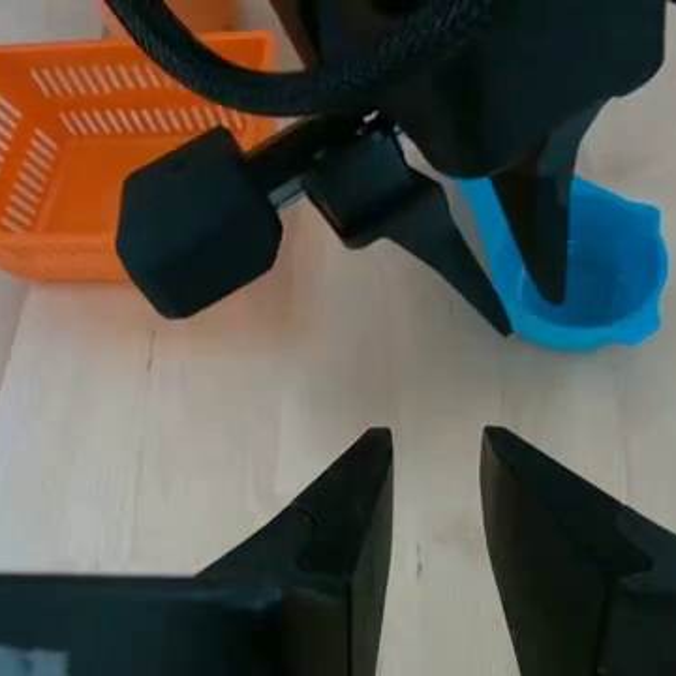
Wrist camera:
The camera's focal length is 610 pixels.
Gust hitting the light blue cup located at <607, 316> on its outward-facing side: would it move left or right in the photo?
Left
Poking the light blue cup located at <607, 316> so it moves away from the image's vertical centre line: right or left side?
Left
